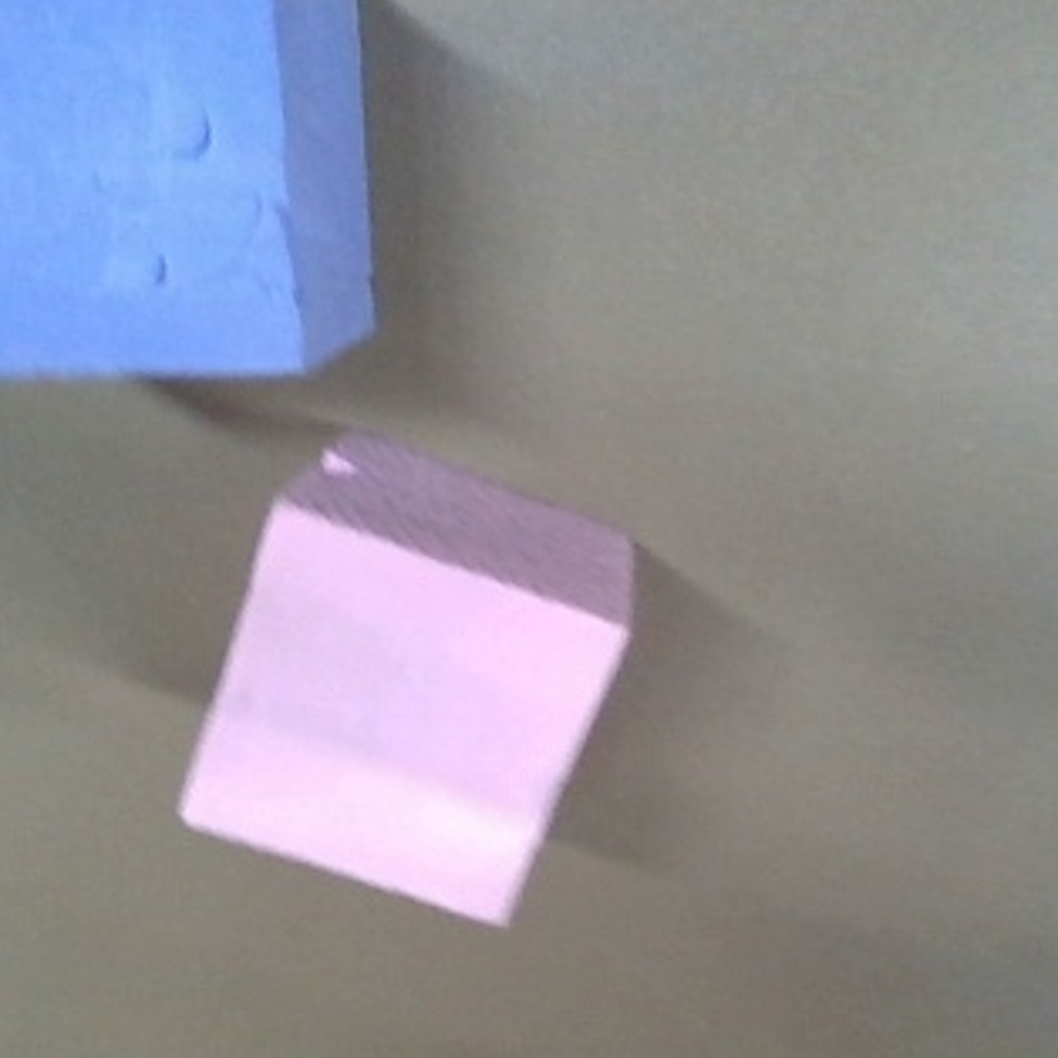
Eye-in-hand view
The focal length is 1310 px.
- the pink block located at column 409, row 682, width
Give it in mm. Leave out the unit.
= 61
